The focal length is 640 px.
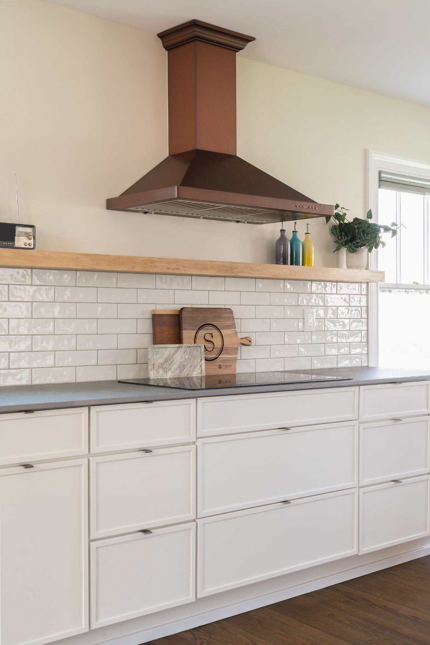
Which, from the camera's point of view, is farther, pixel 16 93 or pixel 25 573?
pixel 16 93

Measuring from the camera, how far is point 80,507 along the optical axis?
227 cm

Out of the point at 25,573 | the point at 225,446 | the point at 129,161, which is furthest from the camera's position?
the point at 129,161

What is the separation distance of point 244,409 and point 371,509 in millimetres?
969

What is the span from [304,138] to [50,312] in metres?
1.86

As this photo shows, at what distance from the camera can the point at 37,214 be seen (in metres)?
2.84

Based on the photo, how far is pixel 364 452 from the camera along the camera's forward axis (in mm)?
3139

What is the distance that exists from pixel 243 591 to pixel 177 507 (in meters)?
0.57

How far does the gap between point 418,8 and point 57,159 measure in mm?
1792

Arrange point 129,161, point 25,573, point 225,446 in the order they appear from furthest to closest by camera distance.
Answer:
point 129,161, point 225,446, point 25,573

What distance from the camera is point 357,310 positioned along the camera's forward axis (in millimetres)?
4035

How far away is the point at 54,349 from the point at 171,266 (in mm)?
660

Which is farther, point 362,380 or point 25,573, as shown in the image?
point 362,380

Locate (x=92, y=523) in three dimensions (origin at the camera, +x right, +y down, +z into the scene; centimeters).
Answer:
(-44, 72, 229)

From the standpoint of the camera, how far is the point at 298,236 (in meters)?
3.76

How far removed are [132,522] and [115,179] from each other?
1589 mm

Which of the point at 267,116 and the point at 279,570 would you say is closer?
the point at 279,570

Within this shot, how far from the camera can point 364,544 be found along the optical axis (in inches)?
123

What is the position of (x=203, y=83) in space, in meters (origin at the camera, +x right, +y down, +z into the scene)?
(-0.05, -1.17, 3.15)

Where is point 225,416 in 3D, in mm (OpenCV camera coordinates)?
(43, 386, 2643)

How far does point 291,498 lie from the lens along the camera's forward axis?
2.85 metres

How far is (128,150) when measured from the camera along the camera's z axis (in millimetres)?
3119

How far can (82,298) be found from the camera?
2975 mm
